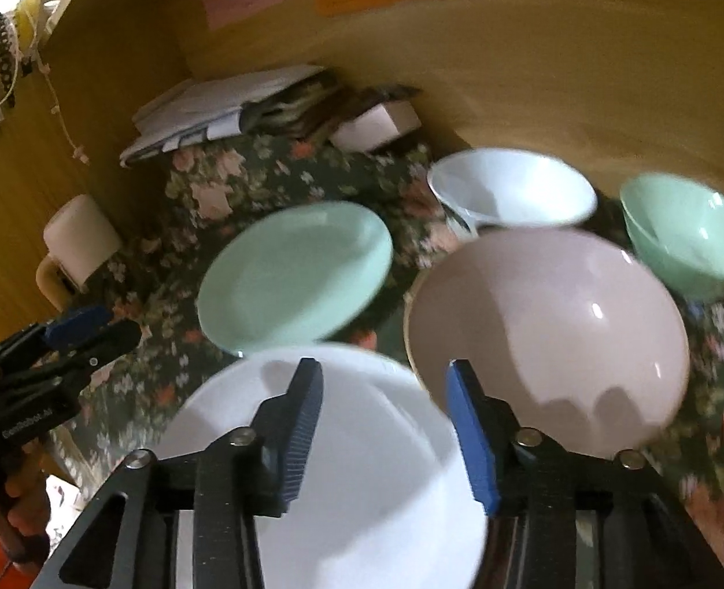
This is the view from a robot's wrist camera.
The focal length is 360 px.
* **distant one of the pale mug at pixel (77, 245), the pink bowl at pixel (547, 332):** the pale mug
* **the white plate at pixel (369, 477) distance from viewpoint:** 0.181 m
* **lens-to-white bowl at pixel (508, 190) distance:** 0.316 m
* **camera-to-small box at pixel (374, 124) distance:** 0.306 m
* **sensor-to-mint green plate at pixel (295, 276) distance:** 0.319 m
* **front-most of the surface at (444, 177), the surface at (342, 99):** the surface at (444, 177)
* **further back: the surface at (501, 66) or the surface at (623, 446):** the surface at (501, 66)
